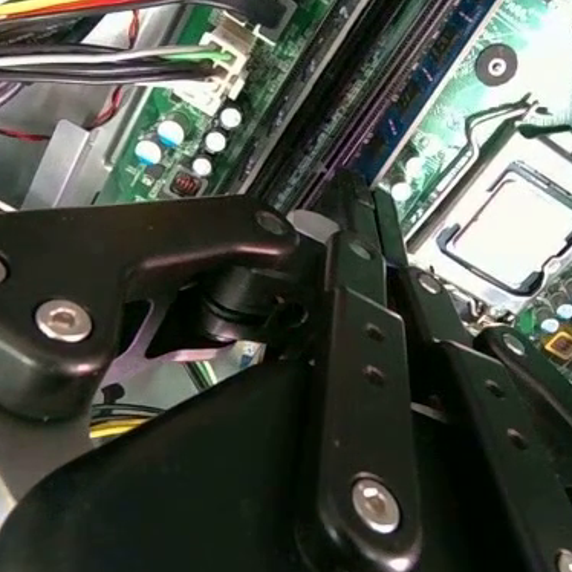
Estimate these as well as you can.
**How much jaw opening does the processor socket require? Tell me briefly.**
Roughly 54 mm.

